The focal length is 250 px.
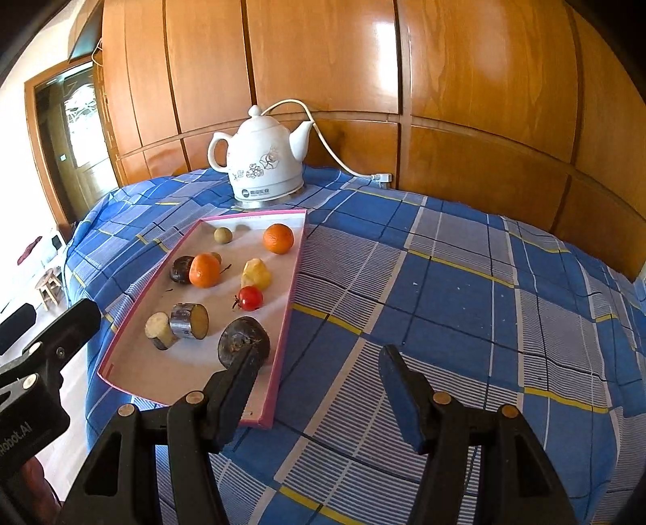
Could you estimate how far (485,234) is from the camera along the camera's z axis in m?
0.354

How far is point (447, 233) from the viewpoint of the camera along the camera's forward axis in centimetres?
35.7

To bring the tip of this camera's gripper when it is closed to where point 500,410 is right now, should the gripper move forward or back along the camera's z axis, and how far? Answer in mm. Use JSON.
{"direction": "back", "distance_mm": 73}

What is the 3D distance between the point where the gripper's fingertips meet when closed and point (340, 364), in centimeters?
8.9

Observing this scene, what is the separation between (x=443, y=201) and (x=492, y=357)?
349 mm

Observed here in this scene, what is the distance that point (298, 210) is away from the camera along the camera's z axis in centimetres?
35.9

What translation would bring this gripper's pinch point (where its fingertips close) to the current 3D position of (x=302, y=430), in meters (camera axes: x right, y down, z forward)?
(-0.013, 0.077, 0.036)

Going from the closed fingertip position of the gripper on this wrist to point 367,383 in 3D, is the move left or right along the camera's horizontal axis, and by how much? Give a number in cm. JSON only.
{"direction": "right", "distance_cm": 4.0}

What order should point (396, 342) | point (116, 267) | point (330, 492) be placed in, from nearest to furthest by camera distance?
point (330, 492) < point (396, 342) < point (116, 267)

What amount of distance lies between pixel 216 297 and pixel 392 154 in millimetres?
450

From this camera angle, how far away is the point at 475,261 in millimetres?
304

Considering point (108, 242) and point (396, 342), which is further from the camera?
point (108, 242)

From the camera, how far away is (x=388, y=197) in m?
0.456

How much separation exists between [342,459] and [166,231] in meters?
0.454

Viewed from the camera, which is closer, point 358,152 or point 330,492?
point 330,492

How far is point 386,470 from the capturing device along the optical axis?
13.6 cm

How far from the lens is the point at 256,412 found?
0.174 metres

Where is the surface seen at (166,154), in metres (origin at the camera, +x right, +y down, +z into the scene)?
(-0.628, -0.533, 0.790)

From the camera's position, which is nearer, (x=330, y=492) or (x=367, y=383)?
(x=330, y=492)

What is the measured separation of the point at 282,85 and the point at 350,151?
24.3cm

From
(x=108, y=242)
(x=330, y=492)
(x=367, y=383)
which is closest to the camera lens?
(x=330, y=492)

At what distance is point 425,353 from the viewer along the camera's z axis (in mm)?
212

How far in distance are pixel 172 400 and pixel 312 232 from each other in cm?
28.9

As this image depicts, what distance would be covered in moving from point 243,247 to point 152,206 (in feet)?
1.499

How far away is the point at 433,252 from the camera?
0.324m

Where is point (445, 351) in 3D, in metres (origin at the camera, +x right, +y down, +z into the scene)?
(0.123, 0.067, 0.211)

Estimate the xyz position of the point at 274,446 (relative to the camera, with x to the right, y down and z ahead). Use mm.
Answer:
(-33, 124, 156)
